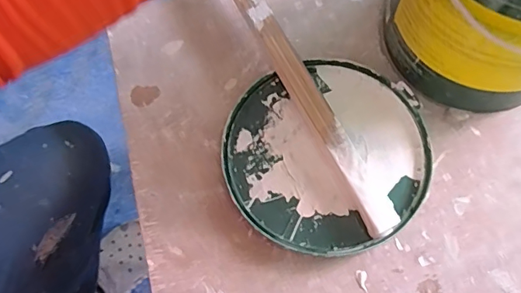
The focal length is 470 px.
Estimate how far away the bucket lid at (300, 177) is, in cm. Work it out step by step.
Edges: (220, 157), (431, 157)
Physical size ≈ 17.8 cm
Size in the image = 431 − 220 = 211 px
Depth = focal length × physical size ÷ size in the image = 470 × 17.8 ÷ 211 = 39.6 cm
